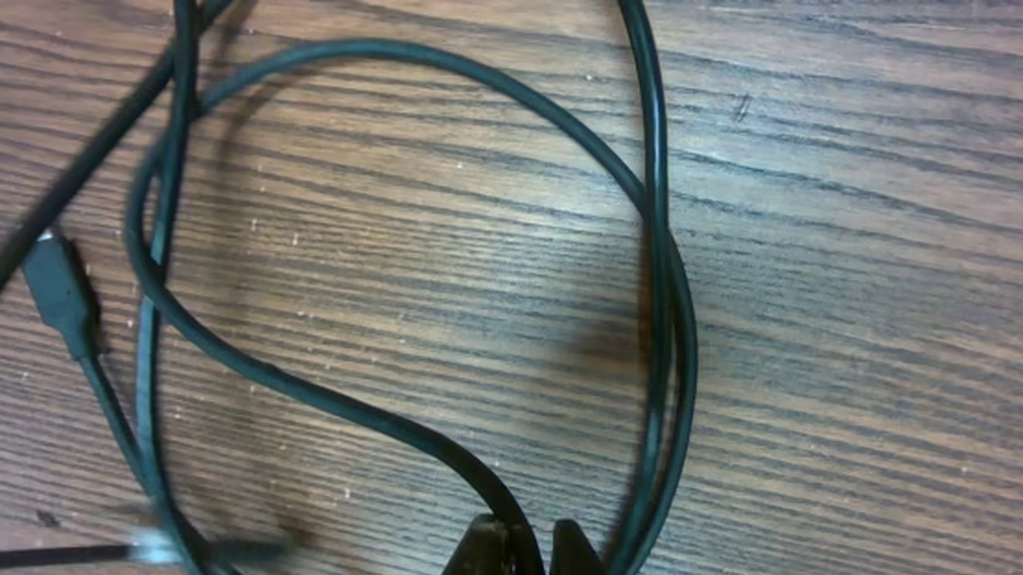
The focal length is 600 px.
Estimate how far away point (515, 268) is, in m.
0.15
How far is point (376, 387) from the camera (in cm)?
15.8
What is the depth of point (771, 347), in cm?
14.3
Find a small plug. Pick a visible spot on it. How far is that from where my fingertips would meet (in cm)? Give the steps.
Where the fingertips would meet: at (539, 548), depth ≈ 9.5 cm
Small plug: at (56, 275), depth ≈ 16.8 cm
Ahead = object depth - fingertip depth = 16.8 - 9.5 = 7.3 cm
Right of the fingertips ≈ -13.7 cm
Down from the fingertips ≈ -5.0 cm
Straight-line distance = √(ahead² + right² + down²) = √(7.3² + (-13.7)² + (-5.0)²) = 16.3 cm
